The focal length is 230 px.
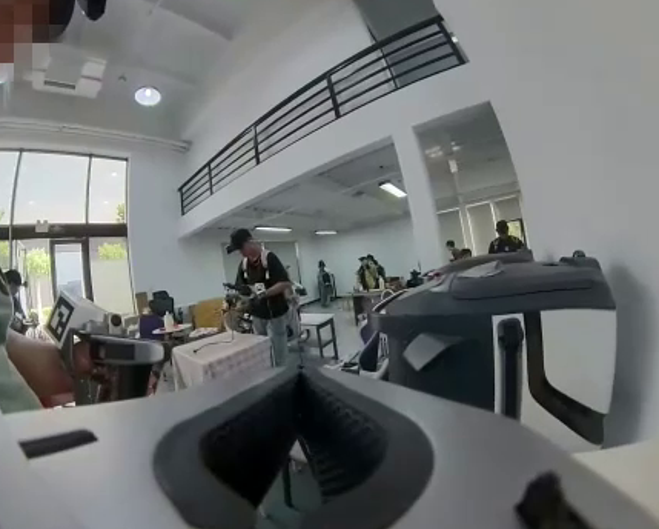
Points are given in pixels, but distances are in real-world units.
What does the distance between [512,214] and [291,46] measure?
5.859 m

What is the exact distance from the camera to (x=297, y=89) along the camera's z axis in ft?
9.507

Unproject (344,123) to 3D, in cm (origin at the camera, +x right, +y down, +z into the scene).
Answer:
(20.9, -162.3, 242.9)

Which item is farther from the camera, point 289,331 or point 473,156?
point 473,156

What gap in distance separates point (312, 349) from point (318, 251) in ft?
10.321

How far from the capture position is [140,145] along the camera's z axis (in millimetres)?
3818

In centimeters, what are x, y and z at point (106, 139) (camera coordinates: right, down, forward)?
(-467.5, -266.4, 319.4)

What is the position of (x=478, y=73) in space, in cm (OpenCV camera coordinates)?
(143.1, -171.9, 157.8)

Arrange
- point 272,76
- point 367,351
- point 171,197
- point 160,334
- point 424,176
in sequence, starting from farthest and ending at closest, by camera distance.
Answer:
point 171,197, point 272,76, point 160,334, point 424,176, point 367,351

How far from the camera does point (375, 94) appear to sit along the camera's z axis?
238.5cm

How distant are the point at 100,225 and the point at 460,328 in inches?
226.60

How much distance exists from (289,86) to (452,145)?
251.6cm

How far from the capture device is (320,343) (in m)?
2.992

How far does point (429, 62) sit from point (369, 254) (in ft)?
13.446

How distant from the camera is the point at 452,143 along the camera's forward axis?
263.4 centimetres

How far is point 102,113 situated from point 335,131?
492.7 cm

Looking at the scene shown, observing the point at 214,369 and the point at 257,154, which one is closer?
the point at 214,369

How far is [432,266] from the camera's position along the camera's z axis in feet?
6.786

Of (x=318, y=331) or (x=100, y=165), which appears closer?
(x=318, y=331)

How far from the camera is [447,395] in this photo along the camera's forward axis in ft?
1.761

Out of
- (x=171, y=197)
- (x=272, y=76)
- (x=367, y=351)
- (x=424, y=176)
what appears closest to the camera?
(x=367, y=351)

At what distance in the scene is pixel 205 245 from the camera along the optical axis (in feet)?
16.722

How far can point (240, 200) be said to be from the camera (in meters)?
3.520
